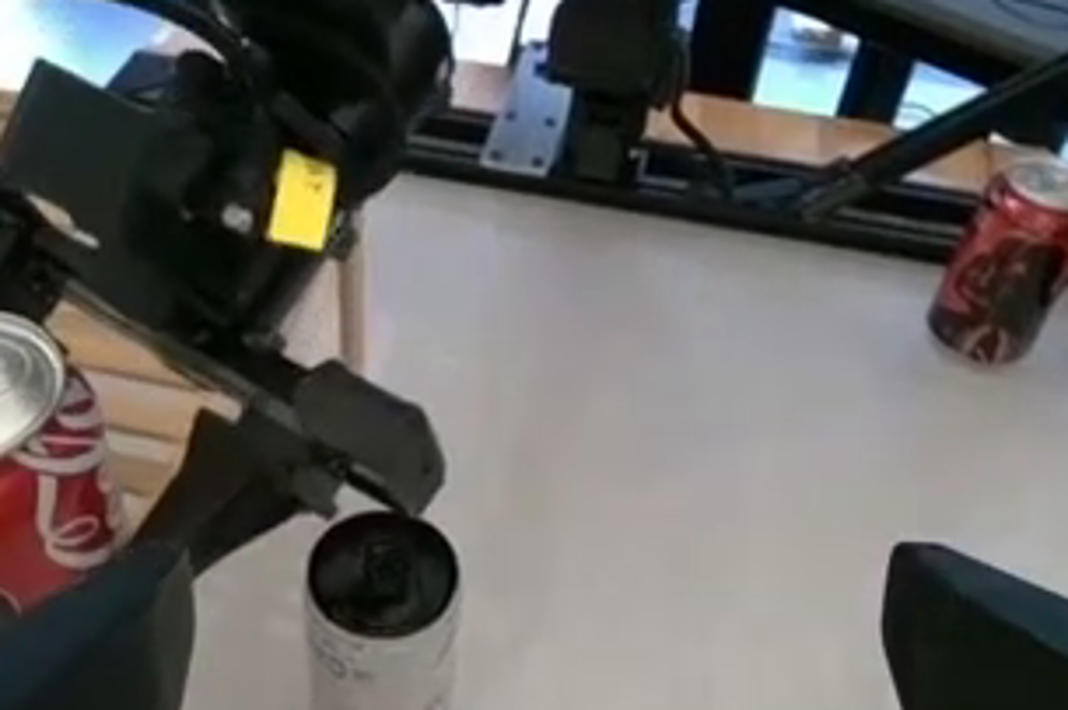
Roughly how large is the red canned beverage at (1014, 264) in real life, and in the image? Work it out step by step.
True span ≈ 12.5 cm
Endpoints: (970, 353), (1065, 163)
Span in pixels = sqrt((1065 - 970)^2 + (353 - 163)^2) = 212 px
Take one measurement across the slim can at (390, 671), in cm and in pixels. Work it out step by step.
True span ≈ 5.1 cm
Endpoints: (313, 671), (453, 671)
Span in pixels = 453 - 313 = 140 px
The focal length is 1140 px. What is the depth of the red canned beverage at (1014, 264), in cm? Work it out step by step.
Depth = focal length * true span / span in pixels = 1140 * 12.5 / 212 = 67.2 cm
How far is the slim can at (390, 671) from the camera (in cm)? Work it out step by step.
Depth = focal length * true span / span in pixels = 1140 * 5.1 / 140 = 41.5 cm
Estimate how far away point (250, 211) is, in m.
0.274
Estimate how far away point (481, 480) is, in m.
0.633
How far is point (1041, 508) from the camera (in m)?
0.636
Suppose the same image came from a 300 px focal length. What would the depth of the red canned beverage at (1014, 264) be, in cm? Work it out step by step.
Depth = focal length * true span / span in pixels = 300 * 12.5 / 212 = 17.7 cm
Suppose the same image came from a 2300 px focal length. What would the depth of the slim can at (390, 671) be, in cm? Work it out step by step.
Depth = focal length * true span / span in pixels = 2300 * 5.1 / 140 = 83.8 cm
